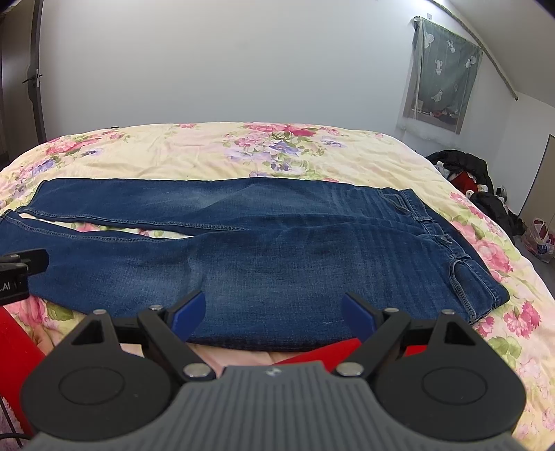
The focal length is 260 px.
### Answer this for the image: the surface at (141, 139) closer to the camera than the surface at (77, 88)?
yes

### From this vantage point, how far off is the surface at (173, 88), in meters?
1.71 m

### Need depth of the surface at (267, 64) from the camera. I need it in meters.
1.69 m

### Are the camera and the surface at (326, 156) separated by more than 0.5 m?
yes

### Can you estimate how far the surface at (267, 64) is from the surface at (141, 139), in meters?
1.38 m

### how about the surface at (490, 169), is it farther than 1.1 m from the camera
yes

